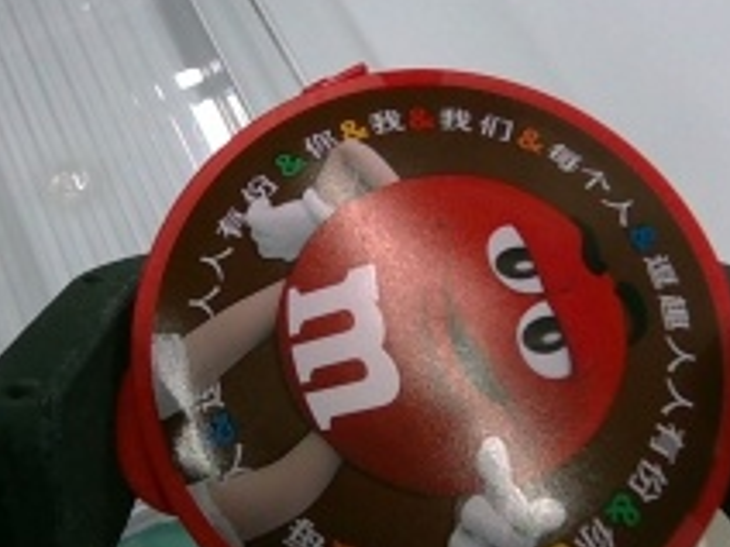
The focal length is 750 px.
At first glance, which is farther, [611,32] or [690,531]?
[611,32]

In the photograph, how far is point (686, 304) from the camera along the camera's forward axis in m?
0.083

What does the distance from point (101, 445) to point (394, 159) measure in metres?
0.044

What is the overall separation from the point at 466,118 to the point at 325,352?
0.032 metres

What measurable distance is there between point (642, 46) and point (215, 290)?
0.294 metres

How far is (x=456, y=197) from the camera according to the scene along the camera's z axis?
86 mm

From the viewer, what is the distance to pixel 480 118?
0.288 feet

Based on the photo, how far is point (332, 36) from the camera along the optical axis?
0.311m

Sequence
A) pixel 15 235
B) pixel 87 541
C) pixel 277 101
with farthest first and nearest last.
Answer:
pixel 277 101 → pixel 15 235 → pixel 87 541

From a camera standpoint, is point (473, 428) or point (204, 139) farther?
point (204, 139)

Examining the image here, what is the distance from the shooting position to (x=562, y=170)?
86 millimetres

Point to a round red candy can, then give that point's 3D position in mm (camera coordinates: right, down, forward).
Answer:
(432, 411), at (7, 14, 79)

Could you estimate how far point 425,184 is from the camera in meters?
0.086

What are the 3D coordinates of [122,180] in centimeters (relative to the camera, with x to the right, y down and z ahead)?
(-9.1, -3.5, 27.9)

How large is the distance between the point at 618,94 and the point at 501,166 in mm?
250

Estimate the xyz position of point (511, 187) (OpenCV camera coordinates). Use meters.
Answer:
(0.017, -0.010, 0.086)

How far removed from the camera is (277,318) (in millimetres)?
81

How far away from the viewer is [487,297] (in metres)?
0.083
